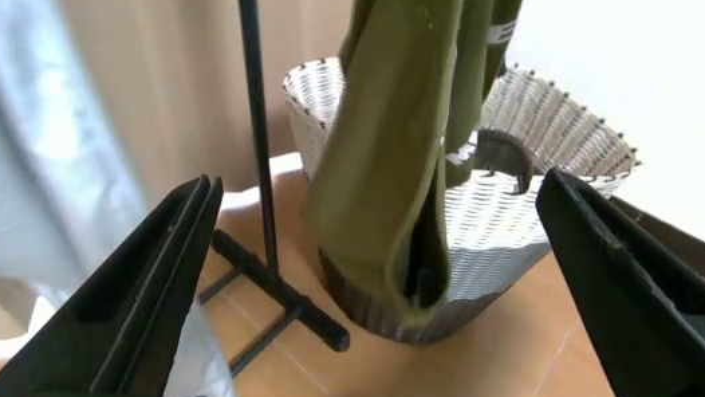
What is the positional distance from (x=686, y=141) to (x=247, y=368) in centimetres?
103.9

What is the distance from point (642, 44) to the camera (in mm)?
928

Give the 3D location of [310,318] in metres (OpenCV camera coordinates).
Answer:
(-0.086, 0.241, 0.871)

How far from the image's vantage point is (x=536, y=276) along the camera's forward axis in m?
1.014

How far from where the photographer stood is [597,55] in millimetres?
996

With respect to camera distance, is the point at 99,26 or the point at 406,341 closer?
the point at 99,26

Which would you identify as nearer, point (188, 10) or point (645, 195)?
point (188, 10)

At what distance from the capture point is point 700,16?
84.8cm

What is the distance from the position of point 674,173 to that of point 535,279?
1.311 ft

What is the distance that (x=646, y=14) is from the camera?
89.8cm

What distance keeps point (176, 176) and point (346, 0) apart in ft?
1.623

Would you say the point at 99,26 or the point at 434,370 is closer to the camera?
the point at 99,26

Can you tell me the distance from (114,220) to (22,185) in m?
0.055

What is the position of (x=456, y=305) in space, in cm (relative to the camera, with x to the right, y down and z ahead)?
(17.2, 17.8, 72.5)

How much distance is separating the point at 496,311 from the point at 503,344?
7.4 cm

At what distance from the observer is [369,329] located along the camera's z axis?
873 millimetres

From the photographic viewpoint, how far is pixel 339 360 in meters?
0.830

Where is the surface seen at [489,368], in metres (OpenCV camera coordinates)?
(0.268, 0.333, 0.848)

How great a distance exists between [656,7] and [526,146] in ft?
1.425

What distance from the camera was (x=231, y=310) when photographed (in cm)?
87.3

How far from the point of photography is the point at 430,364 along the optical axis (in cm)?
84.3
